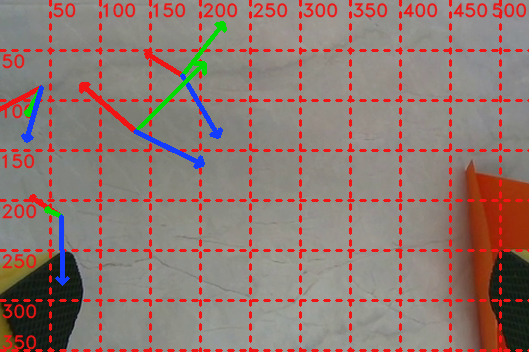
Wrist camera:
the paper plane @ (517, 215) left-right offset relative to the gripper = 18.8 cm to the right.
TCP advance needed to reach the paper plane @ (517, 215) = 19.4 cm.
